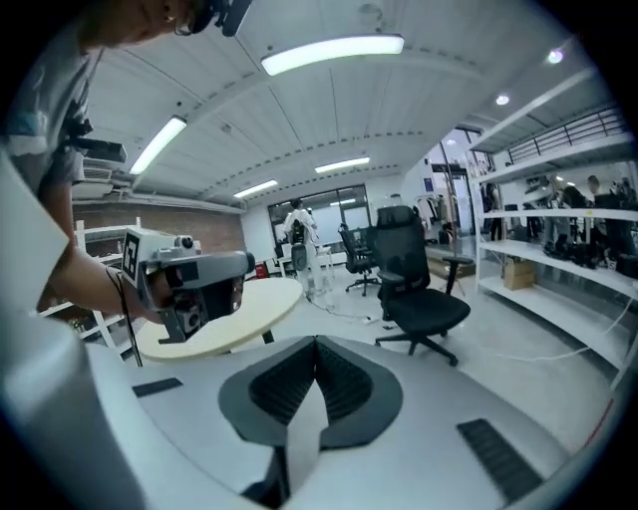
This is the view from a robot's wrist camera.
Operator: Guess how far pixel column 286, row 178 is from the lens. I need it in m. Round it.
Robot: The depth is 4.15 meters.
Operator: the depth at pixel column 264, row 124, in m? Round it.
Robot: I'd say 1.78 meters.
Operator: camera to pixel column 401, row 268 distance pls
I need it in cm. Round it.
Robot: Its depth is about 113 centimeters.
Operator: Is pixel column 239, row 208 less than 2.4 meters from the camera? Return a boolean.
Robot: False
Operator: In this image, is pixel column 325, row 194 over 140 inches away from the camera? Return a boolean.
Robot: True
